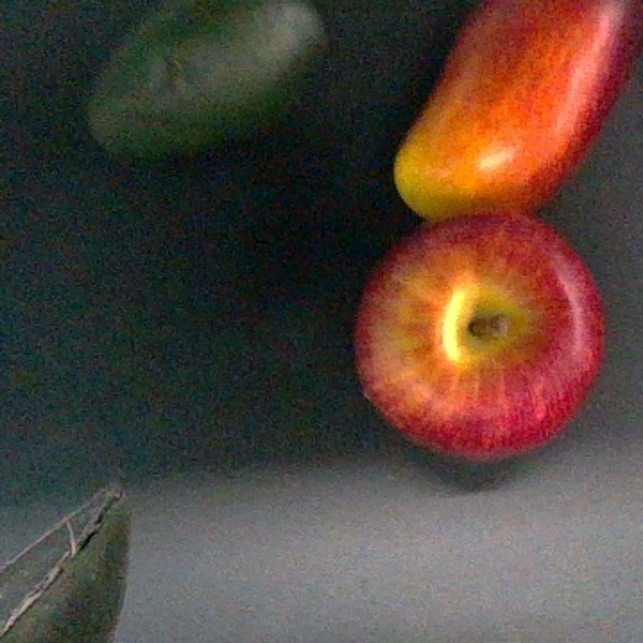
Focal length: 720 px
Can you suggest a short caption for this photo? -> Bright fruit on a shadowy grey surface
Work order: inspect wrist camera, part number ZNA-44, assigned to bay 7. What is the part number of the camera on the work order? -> The part number is ZNA-44.
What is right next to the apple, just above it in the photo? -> A long, shiny red, orange and yellow fruit
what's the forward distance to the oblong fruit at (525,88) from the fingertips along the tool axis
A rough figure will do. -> 18 centimeters
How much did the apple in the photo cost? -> The photo can't tell me that.
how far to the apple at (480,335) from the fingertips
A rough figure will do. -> 11 centimeters
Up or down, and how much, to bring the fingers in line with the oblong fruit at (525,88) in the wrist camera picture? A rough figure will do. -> up by 3 centimeters
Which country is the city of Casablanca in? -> Morocco
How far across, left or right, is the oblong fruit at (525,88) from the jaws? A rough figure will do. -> right by 5 centimeters
